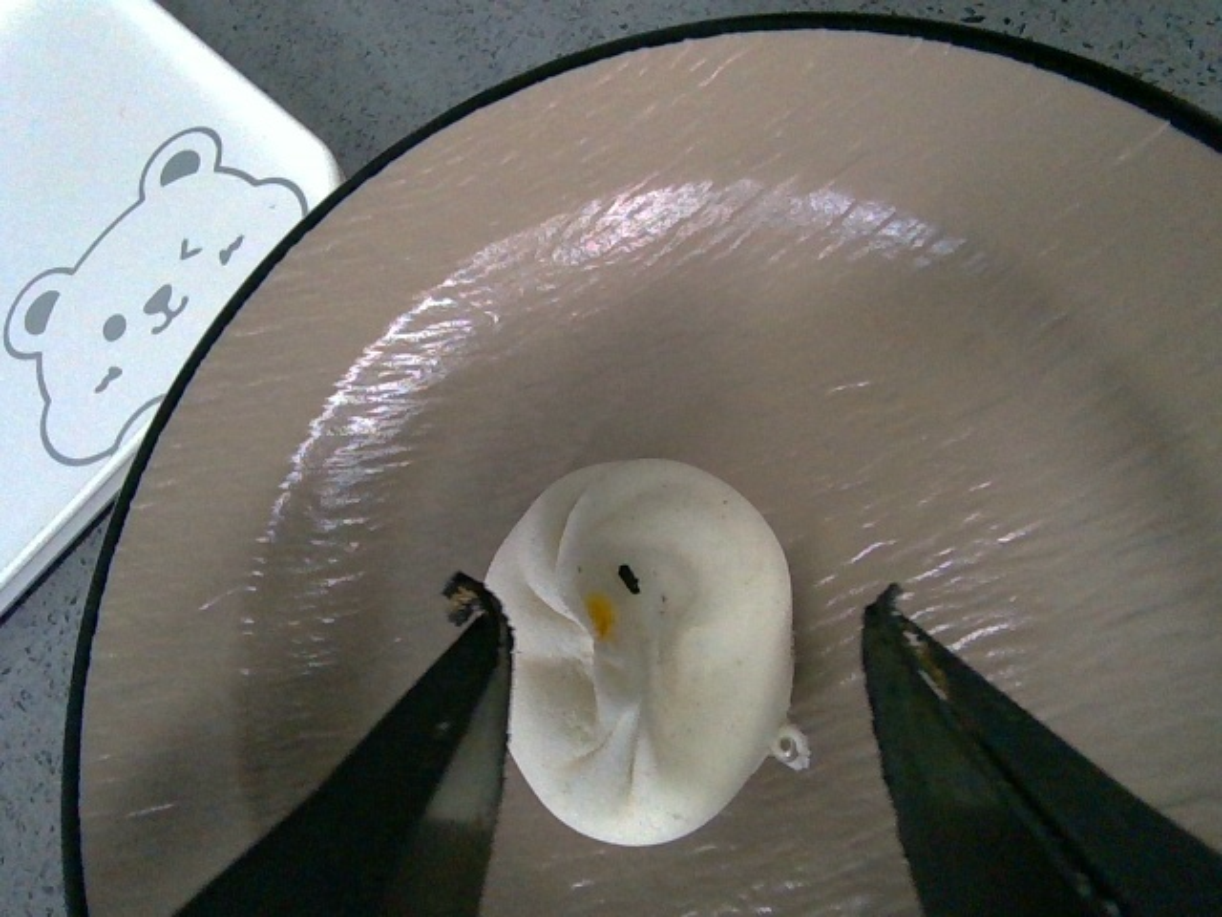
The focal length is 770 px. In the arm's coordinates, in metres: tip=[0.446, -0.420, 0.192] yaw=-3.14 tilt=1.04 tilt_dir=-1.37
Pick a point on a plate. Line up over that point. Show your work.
Plate: at (892, 281)
Where the gripper would land: (693, 648)
Gap right in the image ~ 0.038 m
Gap up in the image ~ 0.067 m
Image right, in the arm's axes = (cos(yaw), sin(yaw)) = (cos(-3.14), sin(-3.14)) = (-1.000, -0.002)
Image up, in the arm's axes = (-sin(yaw), cos(yaw)) = (0.002, -1.000)
Move = gap right * image right + gap up * image up = 0.038 * (-1.000, -0.002) + 0.067 * (0.002, -1.000) = (-0.038, -0.067) m
Target = tip + move = (0.446, -0.420) + (-0.038, -0.067) = (0.408, -0.487) m
Length of the move = sqrt((-0.038)**2 + (-0.067)**2) = 0.077 m
Already lined up (within 0.02 m)? 0.077 >= 0.02, so no
